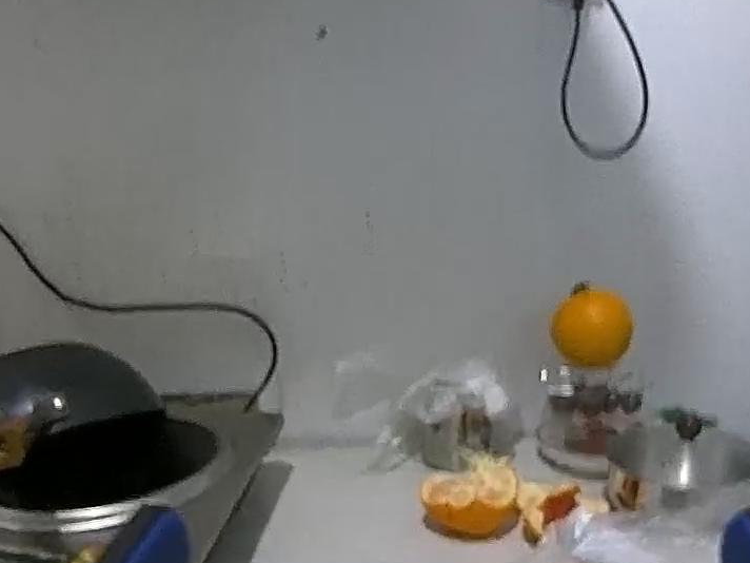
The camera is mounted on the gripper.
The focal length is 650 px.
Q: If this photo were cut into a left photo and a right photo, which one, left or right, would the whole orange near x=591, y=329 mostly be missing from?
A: left
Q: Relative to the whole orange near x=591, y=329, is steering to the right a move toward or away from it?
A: toward
